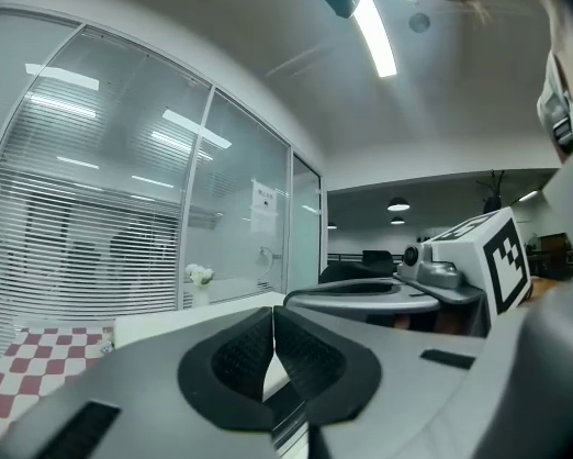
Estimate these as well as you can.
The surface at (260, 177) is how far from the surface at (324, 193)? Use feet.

About 4.6ft.

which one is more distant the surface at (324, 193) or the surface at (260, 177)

The surface at (324, 193).

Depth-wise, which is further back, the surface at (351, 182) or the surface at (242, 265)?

The surface at (351, 182).

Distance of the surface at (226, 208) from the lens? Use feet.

About 3.5ft.

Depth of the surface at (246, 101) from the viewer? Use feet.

About 4.0ft.

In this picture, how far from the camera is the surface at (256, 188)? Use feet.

About 4.3ft.

